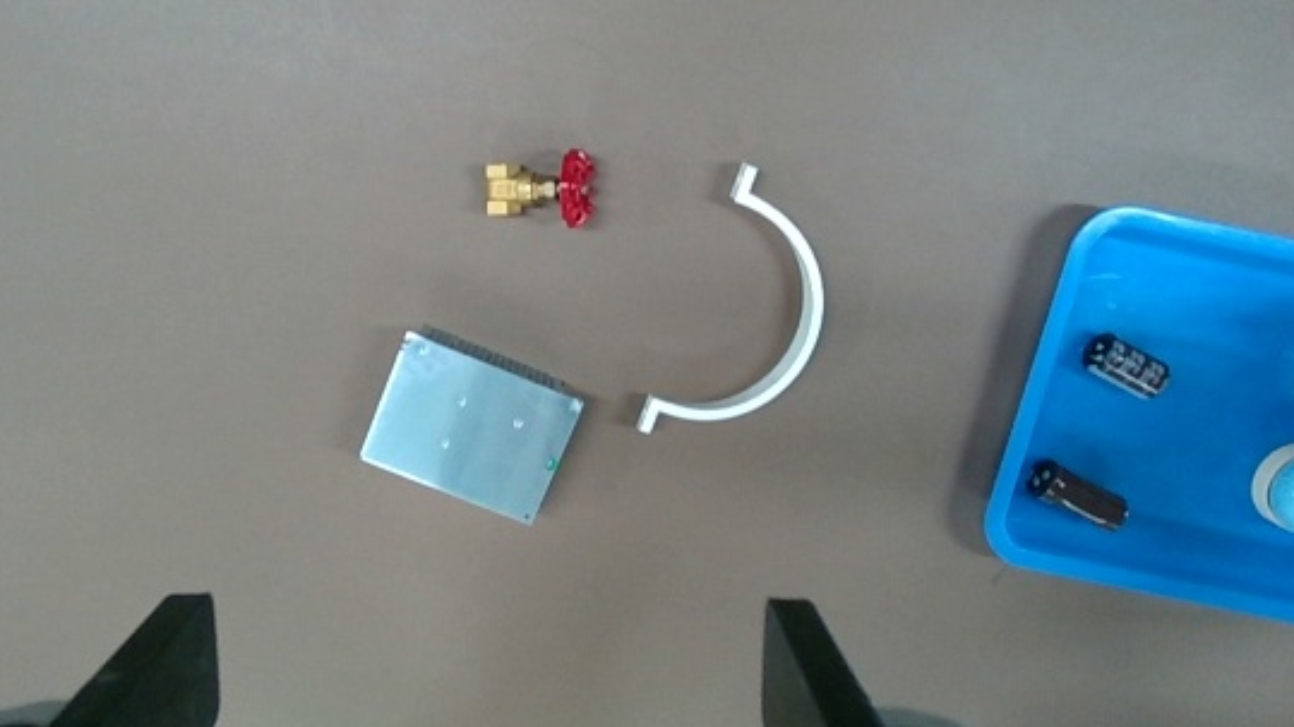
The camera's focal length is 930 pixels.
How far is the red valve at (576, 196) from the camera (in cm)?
60.4
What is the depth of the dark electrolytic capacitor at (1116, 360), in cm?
60.6
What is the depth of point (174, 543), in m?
0.702
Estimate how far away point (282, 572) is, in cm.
70.5
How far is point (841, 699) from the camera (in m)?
0.118
